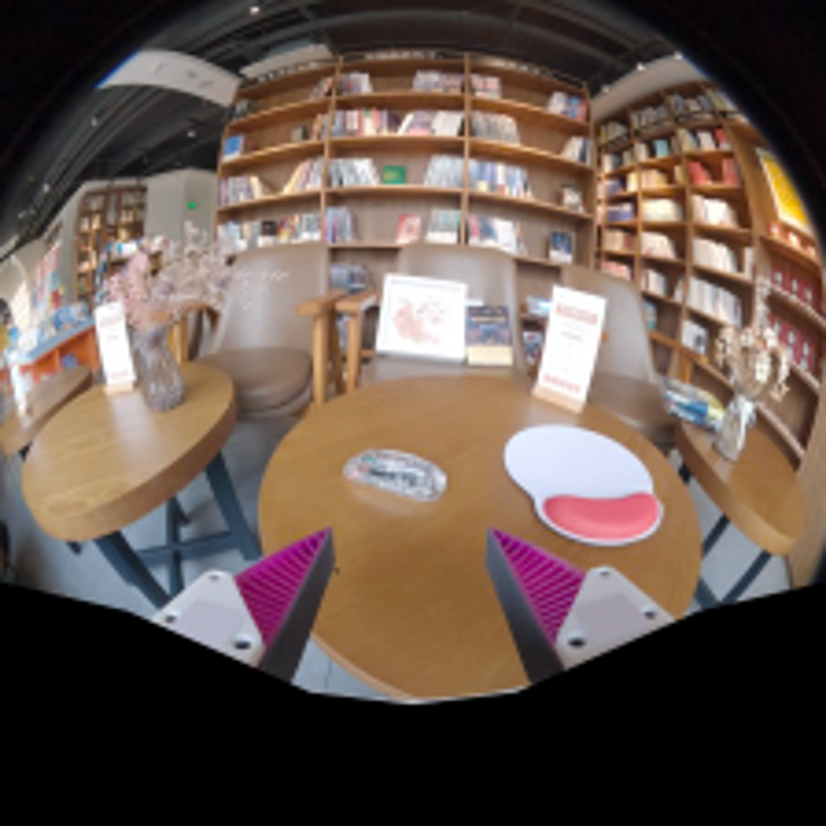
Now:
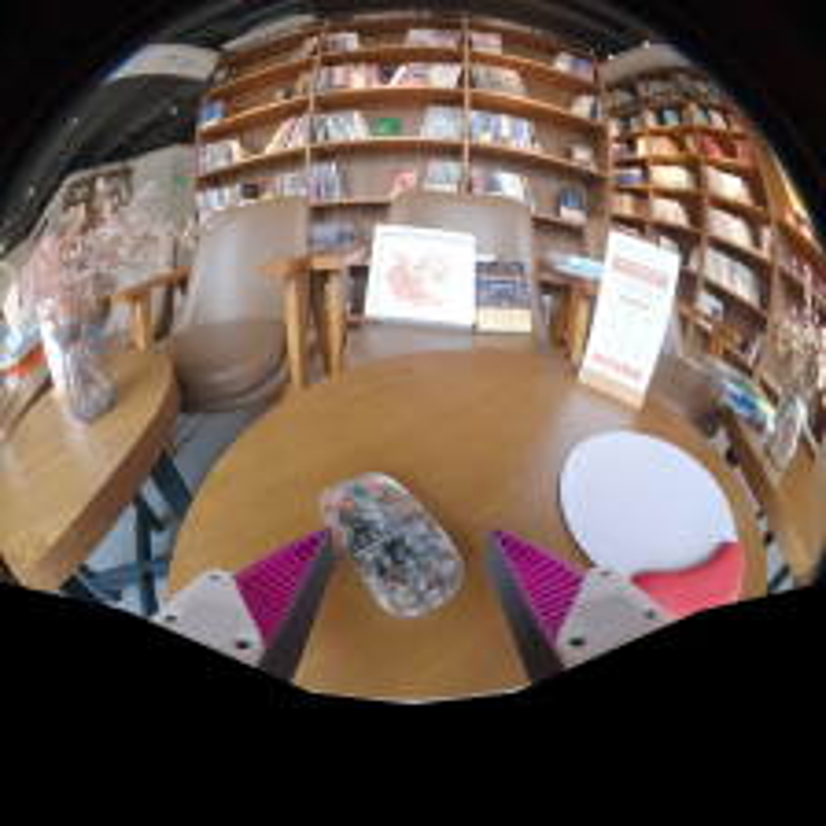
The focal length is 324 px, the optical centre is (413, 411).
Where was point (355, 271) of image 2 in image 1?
[369, 312]
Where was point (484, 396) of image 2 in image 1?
[462, 403]
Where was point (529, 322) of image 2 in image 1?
[510, 357]
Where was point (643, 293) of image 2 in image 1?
[577, 328]
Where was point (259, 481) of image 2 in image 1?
[319, 443]
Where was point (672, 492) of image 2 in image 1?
[593, 461]
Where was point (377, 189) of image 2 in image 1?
[385, 234]
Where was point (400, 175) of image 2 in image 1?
[405, 220]
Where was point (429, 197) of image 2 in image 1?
[430, 249]
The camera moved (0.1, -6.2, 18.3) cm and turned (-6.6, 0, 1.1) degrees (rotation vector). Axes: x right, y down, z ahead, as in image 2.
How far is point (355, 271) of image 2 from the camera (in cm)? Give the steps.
In image 1: (369, 312)
Lens distortion: too large to triangulate
Estimated depth ~ 170.1 cm
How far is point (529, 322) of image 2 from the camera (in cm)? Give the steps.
In image 1: (510, 357)
Lens distortion: too large to triangulate
Estimated depth ~ 83.1 cm
